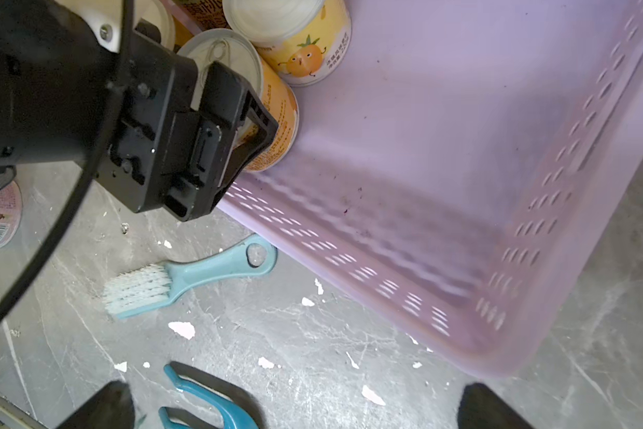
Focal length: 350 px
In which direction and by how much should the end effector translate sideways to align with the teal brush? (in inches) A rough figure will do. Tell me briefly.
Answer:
Something like 4 inches to the left.
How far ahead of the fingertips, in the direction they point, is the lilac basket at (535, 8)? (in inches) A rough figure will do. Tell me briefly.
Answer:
Something like 8 inches.
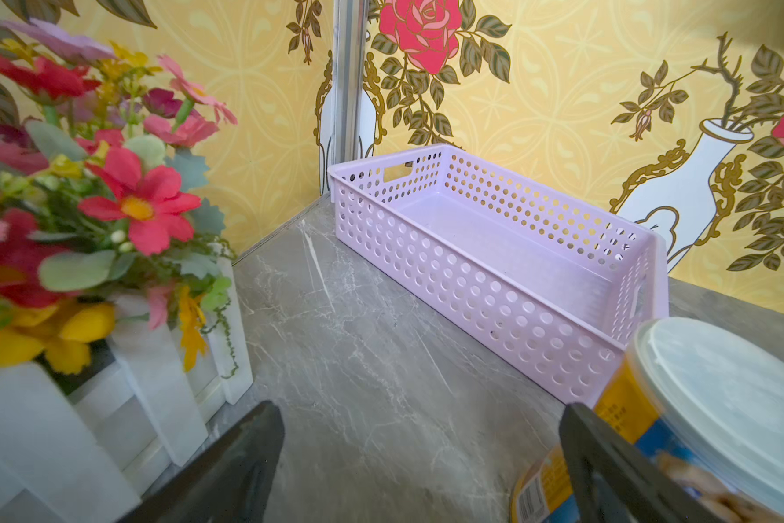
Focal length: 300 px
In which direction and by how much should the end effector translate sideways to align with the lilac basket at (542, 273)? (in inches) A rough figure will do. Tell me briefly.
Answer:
Something like 7 inches to the right.
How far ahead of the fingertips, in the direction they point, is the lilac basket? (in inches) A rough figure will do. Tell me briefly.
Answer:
Something like 11 inches.
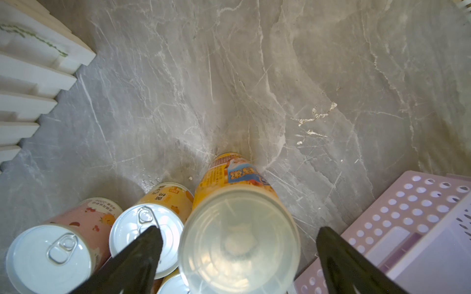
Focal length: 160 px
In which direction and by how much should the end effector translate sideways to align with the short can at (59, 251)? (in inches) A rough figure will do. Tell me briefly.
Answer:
Something like 7 inches to the left.
